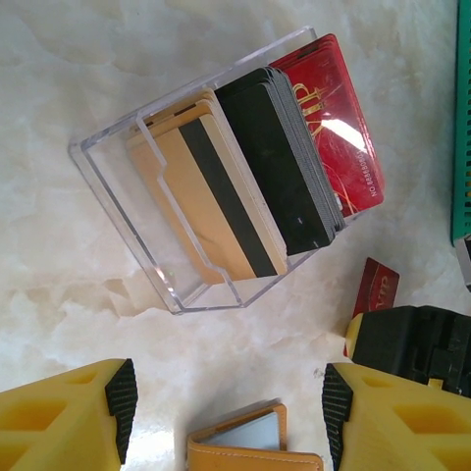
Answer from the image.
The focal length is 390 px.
which way does the card holder @ (206,456) move in the image to get to the red card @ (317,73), up or down?
Options: down | up
up
Horizontal direction for moving the red card to the card holder @ (206,456)? (left/right)
Options: left | right
left
Looking at this image, if the gripper moves 0.1 m forward, will the fingertips travel beyond the card holder @ (206,456)?
Options: Yes | No
Yes
